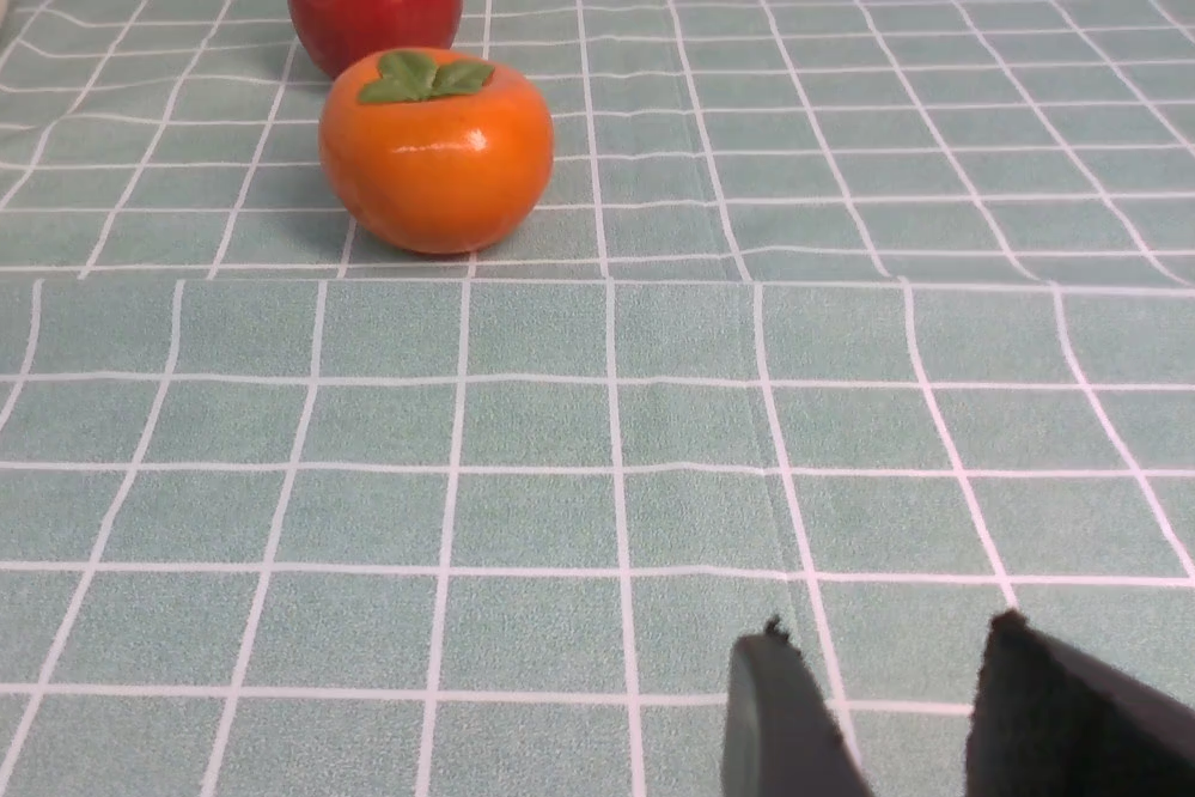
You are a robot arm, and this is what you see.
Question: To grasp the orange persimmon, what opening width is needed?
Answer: 8.3 cm

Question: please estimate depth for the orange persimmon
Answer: 36.3 cm

